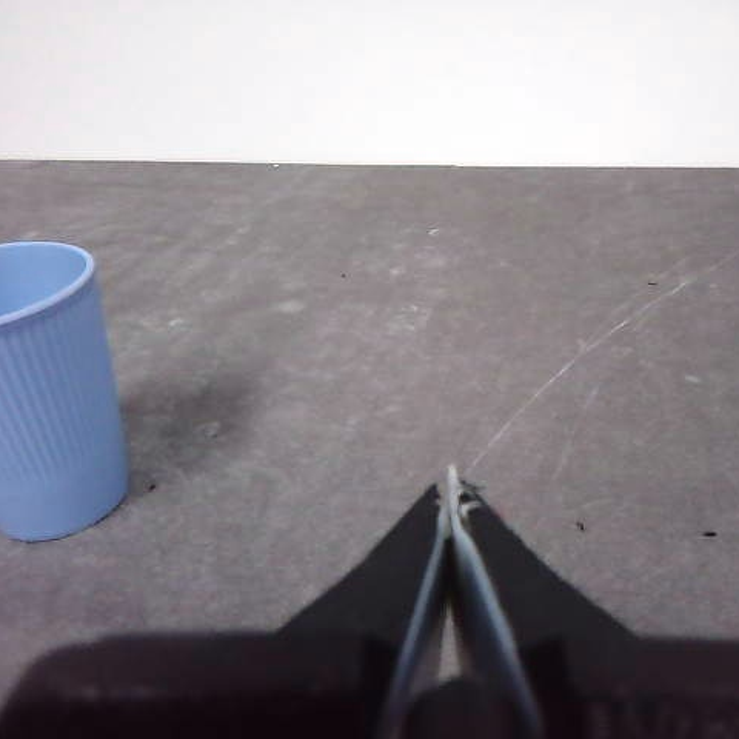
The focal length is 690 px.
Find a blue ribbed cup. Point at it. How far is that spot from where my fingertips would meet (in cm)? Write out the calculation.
Where the fingertips would meet: at (450, 501), depth ≈ 13.4 cm
Blue ribbed cup: at (36, 450), depth ≈ 26.6 cm
Forward = object depth - fingertip depth = 26.6 - 13.4 = 13.2 cm
Right of the fingertips ≈ -15.8 cm
Down from the fingertips ≈ 0.6 cm
Straight-line distance = √(forward² + right² + down²) = √(13.2² + (-15.8)² + 0.6²) = 20.6 cm
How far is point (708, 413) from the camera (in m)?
0.35
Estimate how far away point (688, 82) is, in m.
0.66
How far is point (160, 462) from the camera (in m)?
0.34
